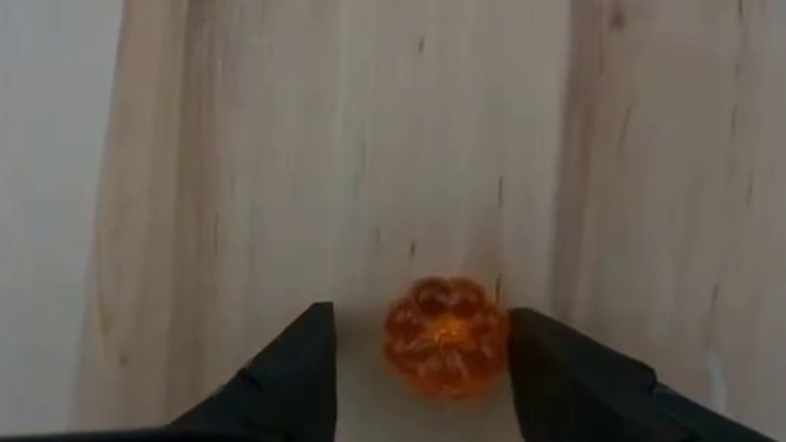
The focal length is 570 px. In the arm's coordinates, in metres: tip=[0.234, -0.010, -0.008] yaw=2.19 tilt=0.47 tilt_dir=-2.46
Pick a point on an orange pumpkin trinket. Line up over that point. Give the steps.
Orange pumpkin trinket: pixel (443, 337)
Where the gripper would land: (449, 338)
Offset right in the image ≈ -0.002 m
Offset up in the image ≈ 0.001 m
Image right, in the arm's axes = (cos(yaw), sin(yaw)) = (cos(2.19), sin(2.19)) = (-0.580, 0.814)
Image up, in the arm's axes = (-sin(yaw), cos(yaw)) = (-0.814, -0.580)
Move = offset right × image right + offset up × image up = -0.002 × (-0.580, 0.814) + 0.001 × (-0.814, -0.580) = (0.000, -0.002) m
New position = tip + move = (0.234, -0.010) + (0.000, -0.002) = (0.234, -0.012) m
Length of the move = √(0.000² + (-0.002)²) = 0.002 m
Lined up before the move (within 0.02 m)? 0.002 < 0.02, so yes
